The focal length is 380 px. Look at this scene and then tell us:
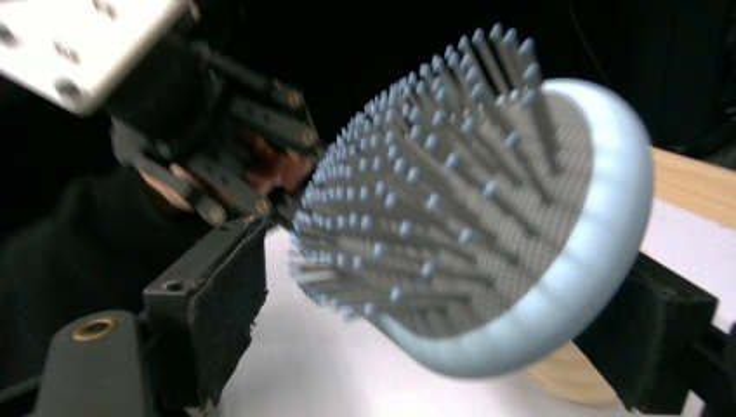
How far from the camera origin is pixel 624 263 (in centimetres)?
5.1

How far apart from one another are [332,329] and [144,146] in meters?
0.294

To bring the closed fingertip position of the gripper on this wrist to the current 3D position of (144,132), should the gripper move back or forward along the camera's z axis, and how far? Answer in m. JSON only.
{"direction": "forward", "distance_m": 0.068}

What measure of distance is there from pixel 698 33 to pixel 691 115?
25.0 cm

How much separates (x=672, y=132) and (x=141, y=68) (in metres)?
1.602

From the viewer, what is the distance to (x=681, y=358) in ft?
0.256

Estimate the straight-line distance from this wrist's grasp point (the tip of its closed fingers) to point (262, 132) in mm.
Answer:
116

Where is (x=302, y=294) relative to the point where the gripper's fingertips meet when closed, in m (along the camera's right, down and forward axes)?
(-0.090, 0.102, 0.365)

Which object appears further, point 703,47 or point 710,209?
point 703,47

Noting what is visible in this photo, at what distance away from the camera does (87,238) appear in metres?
0.275

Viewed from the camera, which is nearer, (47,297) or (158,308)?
(158,308)

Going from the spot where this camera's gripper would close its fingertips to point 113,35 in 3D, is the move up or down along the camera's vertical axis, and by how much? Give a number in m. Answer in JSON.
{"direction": "up", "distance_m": 0.069}

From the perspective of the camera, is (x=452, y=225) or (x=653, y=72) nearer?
(x=452, y=225)

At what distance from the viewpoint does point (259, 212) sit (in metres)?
0.182

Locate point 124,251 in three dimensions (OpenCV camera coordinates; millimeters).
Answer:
(-182, 32, 281)

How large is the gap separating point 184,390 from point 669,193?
50.5 cm

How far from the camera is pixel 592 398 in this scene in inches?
10.50

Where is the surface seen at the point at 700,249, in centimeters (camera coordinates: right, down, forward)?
(29.9, 3.7, 33.6)

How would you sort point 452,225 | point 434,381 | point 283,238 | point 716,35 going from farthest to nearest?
point 716,35 → point 283,238 → point 434,381 → point 452,225

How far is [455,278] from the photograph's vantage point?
6.2cm

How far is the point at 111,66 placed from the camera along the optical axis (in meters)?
0.133

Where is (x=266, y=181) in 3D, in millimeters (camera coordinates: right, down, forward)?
(-62, -17, 234)

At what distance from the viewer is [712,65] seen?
1106 millimetres

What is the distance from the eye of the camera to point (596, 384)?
256 mm

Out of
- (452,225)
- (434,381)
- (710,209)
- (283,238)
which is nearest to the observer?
(452,225)

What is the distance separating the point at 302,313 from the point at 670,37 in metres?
1.378

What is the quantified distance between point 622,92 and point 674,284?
1.556 meters
